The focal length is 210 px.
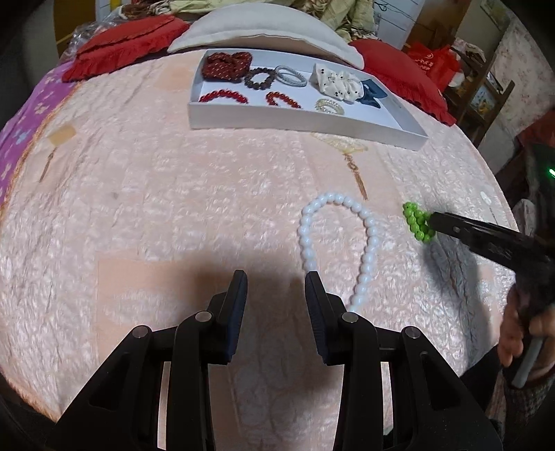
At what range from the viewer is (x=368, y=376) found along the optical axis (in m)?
0.048

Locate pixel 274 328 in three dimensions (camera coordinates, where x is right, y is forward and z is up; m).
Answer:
(0.000, 0.128, -0.066)

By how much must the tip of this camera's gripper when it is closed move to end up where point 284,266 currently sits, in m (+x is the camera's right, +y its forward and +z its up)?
(0.007, 0.019, 0.007)

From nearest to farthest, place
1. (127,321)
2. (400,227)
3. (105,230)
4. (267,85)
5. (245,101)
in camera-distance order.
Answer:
(127,321), (105,230), (400,227), (245,101), (267,85)

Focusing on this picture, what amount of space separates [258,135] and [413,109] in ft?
1.415

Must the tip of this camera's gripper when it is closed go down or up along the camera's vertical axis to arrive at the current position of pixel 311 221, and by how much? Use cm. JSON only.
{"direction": "up", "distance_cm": 4.0}

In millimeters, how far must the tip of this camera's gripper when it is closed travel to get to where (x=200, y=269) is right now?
51

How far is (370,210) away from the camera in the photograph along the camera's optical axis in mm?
190

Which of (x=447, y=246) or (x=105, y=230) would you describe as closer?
(x=105, y=230)

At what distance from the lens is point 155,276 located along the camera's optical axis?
12.7 cm

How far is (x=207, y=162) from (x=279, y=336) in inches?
6.00

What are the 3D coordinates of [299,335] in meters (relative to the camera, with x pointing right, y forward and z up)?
(0.016, 0.129, -0.072)

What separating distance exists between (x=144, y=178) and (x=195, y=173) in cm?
4.8

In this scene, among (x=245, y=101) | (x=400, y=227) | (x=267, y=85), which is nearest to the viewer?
(x=400, y=227)

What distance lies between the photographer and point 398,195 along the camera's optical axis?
8.28 inches

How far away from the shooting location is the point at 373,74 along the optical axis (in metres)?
0.397

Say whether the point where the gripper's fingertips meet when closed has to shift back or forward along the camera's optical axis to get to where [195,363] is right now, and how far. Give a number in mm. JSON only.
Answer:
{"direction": "back", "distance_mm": 76}

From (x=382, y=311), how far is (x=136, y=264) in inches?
7.46

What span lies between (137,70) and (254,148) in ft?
1.063

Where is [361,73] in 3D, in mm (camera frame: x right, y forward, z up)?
(178, 329, 316)

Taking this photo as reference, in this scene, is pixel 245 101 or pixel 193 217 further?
pixel 245 101

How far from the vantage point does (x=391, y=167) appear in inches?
9.12

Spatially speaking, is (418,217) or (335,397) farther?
(418,217)

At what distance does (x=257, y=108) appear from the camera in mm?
188

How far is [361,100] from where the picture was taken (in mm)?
295

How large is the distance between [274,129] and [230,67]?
0.452 ft

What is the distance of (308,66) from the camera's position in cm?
31.4
